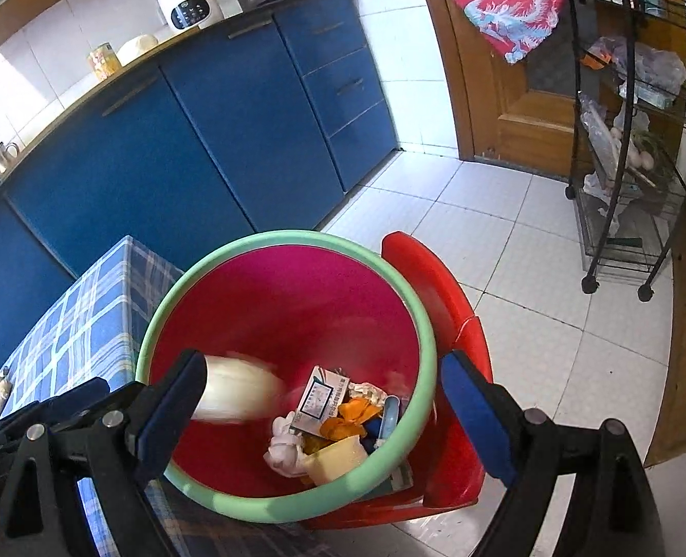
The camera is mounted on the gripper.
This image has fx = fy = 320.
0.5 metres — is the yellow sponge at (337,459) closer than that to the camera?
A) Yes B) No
A)
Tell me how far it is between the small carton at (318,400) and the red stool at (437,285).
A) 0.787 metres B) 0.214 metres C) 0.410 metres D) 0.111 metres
B)
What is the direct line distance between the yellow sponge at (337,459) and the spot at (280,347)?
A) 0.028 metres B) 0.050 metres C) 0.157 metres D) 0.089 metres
C)
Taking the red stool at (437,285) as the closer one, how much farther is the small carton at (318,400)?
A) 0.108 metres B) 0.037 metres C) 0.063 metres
A)
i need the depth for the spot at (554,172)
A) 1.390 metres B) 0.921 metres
B)
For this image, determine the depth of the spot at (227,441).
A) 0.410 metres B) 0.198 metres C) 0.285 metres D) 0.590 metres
C)
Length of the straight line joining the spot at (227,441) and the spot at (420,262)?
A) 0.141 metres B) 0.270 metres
B)
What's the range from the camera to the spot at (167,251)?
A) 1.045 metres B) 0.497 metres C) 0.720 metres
C)
